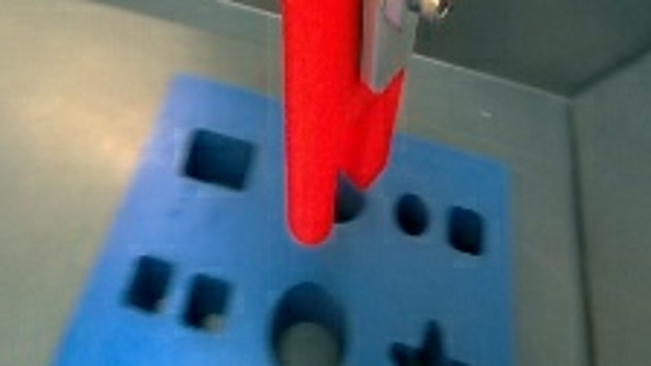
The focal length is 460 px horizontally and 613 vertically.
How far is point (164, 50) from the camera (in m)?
0.389
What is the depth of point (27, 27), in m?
0.390
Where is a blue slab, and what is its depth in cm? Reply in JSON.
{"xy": [164, 364], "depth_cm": 22.8}
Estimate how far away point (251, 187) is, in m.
0.278
